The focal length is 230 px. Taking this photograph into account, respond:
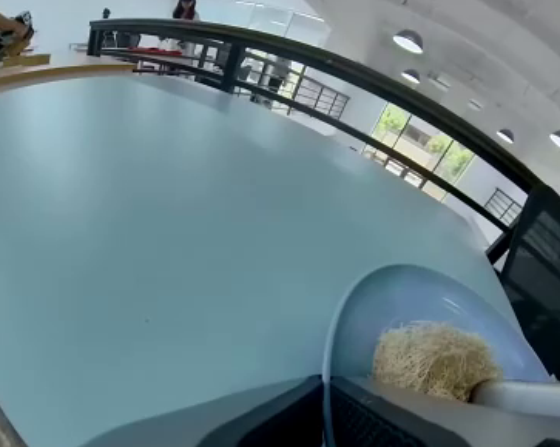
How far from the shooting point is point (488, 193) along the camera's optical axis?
469.0 centimetres

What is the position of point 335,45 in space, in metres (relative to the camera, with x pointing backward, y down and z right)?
(-4.658, -4.128, 1.087)

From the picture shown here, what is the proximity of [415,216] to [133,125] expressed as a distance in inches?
20.85

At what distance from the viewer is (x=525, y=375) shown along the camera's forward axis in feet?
0.366

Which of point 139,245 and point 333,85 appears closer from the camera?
point 139,245

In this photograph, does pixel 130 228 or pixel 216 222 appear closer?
pixel 130 228

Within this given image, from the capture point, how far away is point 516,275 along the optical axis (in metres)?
0.405

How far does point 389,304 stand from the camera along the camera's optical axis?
6.35 inches

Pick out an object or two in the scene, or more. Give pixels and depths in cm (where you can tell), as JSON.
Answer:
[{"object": "wooden bench", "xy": [37, 70]}, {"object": "blue plate", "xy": [431, 296], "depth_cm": 17.8}]

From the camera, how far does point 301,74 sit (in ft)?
16.126

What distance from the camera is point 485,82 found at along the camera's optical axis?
11.803ft

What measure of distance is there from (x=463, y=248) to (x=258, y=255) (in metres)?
0.425

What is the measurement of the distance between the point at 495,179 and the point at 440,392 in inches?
282.38

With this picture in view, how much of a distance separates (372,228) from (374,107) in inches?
270.69

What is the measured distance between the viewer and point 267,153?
0.406 m

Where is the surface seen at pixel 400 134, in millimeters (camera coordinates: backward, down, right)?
(-5552, -2468, 3088)

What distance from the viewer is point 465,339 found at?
8.7cm

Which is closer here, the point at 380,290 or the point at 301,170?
the point at 380,290
